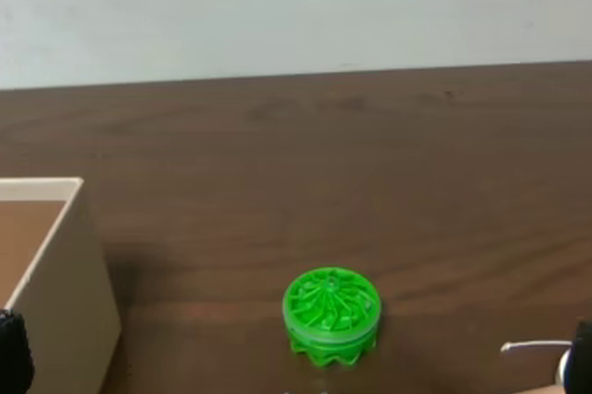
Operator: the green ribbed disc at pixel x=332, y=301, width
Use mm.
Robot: 47 mm
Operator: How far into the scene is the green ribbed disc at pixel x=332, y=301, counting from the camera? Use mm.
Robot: 297 mm
